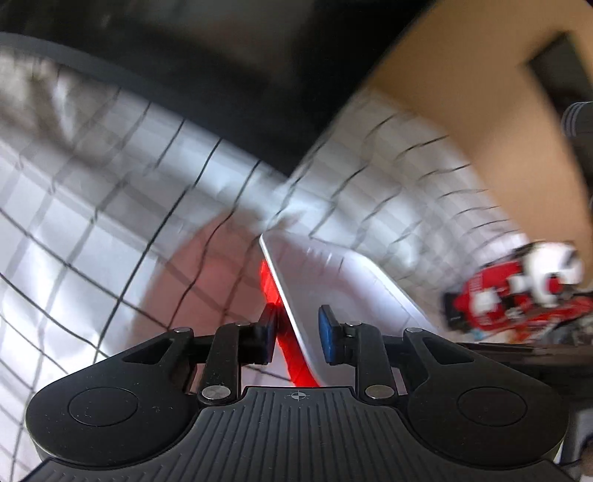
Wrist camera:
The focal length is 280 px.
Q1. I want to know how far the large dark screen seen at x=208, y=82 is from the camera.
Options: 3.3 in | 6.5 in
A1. 6.5 in

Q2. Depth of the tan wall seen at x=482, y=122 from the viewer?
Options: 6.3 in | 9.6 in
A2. 9.6 in

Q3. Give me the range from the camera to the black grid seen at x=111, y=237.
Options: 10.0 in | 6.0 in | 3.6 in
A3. 6.0 in

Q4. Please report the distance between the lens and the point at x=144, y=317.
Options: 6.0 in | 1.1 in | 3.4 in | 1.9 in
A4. 6.0 in

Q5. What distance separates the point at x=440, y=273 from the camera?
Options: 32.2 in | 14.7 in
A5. 14.7 in

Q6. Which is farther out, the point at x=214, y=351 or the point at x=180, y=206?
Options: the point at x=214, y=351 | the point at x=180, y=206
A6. the point at x=180, y=206

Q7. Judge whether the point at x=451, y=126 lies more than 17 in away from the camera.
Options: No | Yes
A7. No

